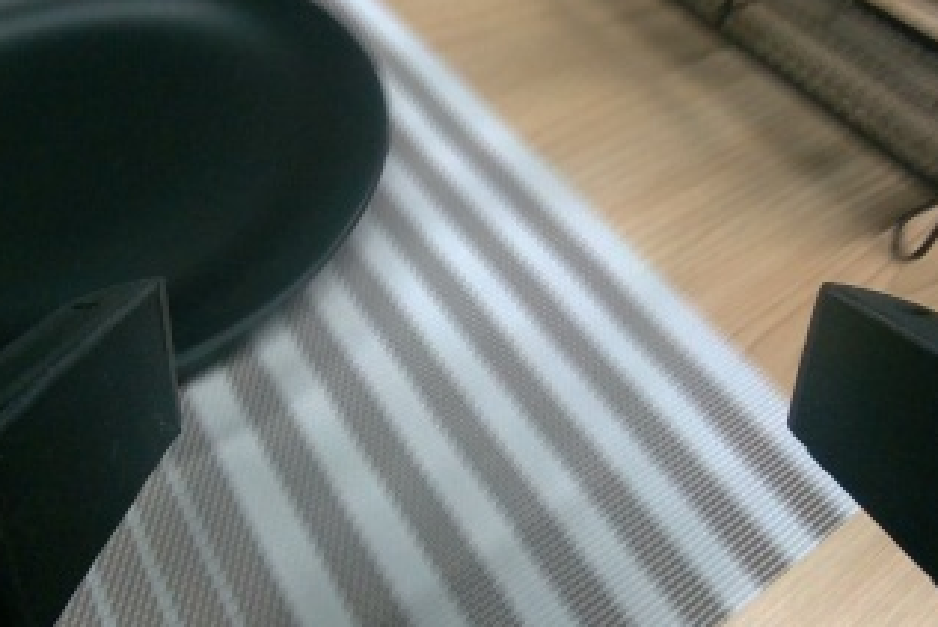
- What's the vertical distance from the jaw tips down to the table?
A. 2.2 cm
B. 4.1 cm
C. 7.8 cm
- C
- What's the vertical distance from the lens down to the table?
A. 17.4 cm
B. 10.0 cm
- A
